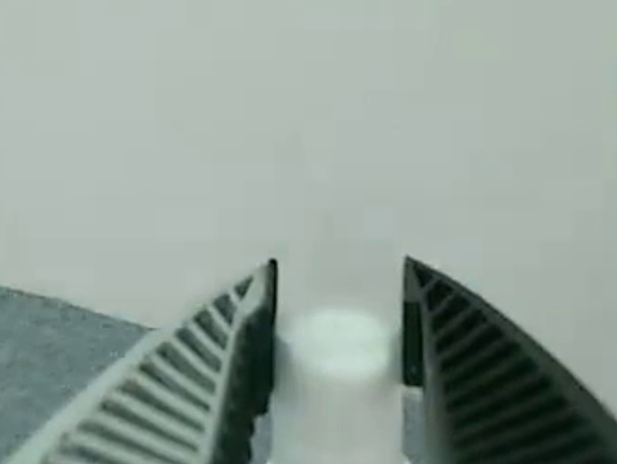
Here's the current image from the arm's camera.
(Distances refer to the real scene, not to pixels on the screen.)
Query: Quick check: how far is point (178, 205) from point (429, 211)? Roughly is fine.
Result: about 16 cm
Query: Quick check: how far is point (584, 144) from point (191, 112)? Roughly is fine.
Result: about 24 cm
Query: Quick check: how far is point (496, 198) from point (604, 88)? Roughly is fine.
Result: about 9 cm
